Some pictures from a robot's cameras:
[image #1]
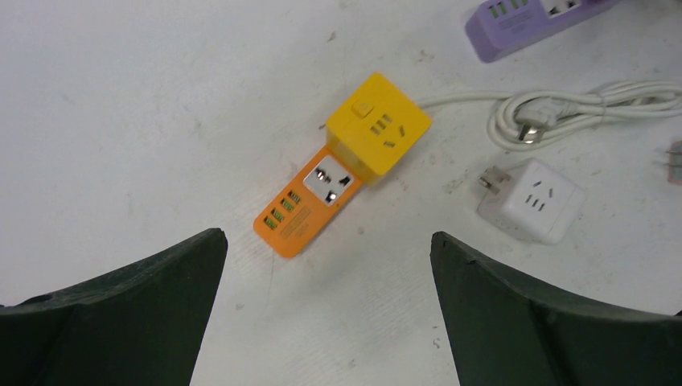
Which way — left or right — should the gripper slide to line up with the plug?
Right.
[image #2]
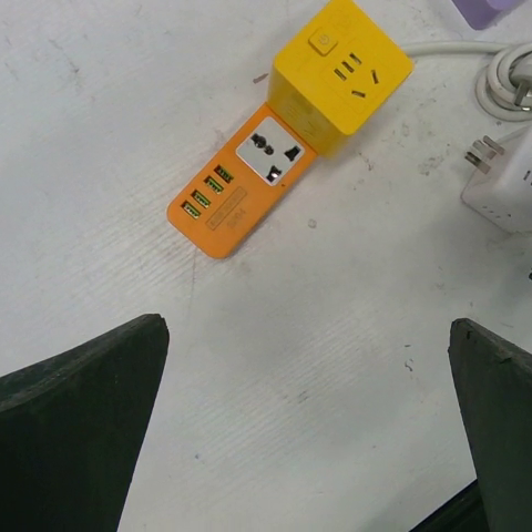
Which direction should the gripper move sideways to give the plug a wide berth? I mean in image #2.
Left.
